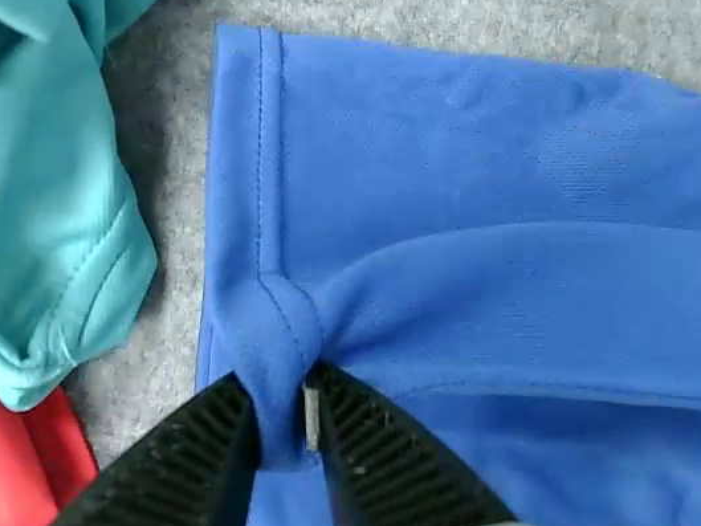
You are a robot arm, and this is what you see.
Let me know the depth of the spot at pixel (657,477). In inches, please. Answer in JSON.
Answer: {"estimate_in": 7.4}
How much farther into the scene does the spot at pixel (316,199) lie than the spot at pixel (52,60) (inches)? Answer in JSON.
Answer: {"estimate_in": 1.4}
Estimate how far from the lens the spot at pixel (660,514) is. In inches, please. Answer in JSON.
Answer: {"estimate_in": 7.4}
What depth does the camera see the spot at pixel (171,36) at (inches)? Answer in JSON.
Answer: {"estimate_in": 7.4}
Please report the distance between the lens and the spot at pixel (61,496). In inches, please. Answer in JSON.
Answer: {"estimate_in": 7.0}
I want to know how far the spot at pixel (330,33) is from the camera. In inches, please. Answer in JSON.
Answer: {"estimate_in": 7.6}
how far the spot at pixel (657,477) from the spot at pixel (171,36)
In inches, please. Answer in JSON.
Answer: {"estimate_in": 7.9}
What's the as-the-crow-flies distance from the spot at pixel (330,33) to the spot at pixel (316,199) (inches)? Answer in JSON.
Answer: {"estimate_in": 2.1}
